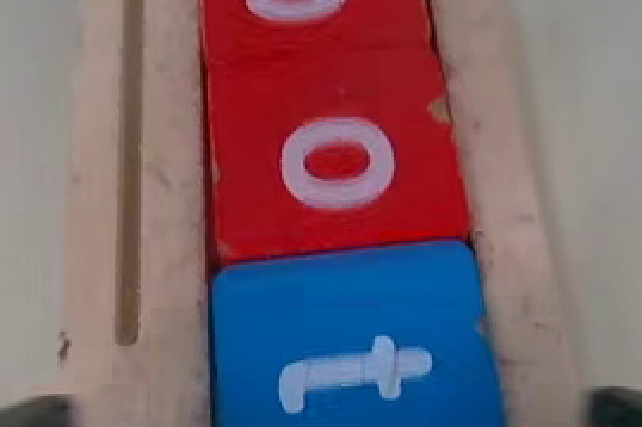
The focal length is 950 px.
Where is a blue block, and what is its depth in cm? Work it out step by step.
Location: (359, 411)
Edge pixels: (216, 405), (496, 373)
Size in pixels = √((496 − 216)² + (405 − 373)²) = 282 px
Actual size ≈ 3.0 cm
Depth = focal length × actual size ÷ size in pixels = 950 × 3.0 ÷ 282 = 10.1 cm
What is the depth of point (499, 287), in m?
0.11
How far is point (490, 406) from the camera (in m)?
0.10
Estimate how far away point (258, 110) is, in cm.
11.9
